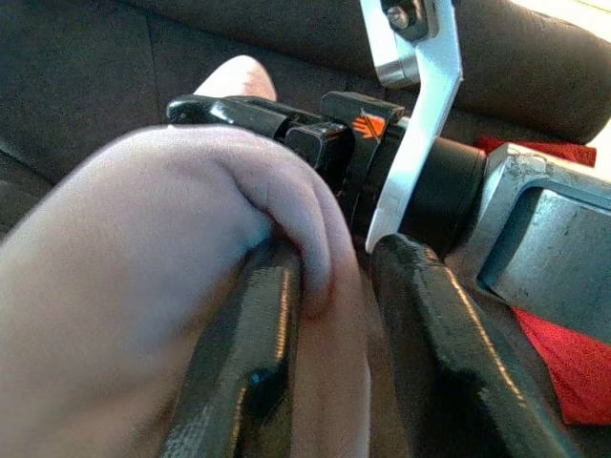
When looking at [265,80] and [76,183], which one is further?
[265,80]

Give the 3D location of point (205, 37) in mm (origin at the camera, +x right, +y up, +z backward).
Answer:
(-136, 260, -519)

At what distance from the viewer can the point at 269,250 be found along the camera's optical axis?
0.290 feet

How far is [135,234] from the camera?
3.22 inches

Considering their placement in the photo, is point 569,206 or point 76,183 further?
point 569,206

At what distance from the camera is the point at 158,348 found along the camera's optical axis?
8.4 centimetres

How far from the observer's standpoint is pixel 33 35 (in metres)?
0.43

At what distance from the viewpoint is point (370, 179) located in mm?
131

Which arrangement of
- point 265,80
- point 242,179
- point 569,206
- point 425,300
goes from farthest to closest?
point 265,80
point 569,206
point 242,179
point 425,300

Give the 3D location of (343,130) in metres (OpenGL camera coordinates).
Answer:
(0.012, 0.032, -0.126)

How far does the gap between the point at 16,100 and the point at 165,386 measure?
0.50 meters

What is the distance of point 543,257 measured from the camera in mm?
118

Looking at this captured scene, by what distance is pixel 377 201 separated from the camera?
13.0 cm

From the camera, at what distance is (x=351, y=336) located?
3.84 inches

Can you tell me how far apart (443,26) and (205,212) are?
0.08 m

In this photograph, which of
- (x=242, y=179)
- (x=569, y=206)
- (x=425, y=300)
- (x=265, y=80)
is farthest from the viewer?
(x=265, y=80)

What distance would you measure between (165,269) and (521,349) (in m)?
0.77

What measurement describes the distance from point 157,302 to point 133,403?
0.02 meters

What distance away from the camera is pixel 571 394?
2.098ft

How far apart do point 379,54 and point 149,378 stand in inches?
4.27

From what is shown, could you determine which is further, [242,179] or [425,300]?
[242,179]

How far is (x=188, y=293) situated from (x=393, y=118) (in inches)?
3.54

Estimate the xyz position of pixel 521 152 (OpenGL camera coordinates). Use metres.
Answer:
(0.067, 0.024, -0.119)
